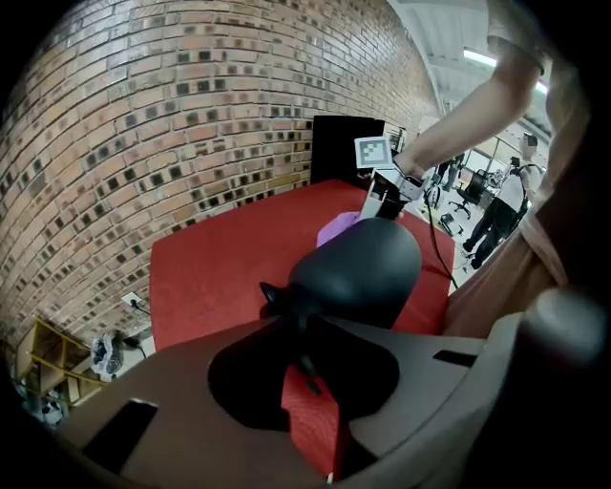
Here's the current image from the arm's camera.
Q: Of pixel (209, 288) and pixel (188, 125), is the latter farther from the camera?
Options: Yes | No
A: Yes
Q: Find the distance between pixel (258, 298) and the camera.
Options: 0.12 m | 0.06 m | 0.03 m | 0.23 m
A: 0.23 m
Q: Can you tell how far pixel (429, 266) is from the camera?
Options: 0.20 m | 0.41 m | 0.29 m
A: 0.29 m
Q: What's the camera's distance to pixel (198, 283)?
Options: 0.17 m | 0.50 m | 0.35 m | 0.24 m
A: 0.24 m
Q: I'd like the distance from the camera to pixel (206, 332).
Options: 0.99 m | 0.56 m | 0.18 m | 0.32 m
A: 0.18 m
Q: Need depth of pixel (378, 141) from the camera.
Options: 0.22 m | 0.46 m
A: 0.22 m
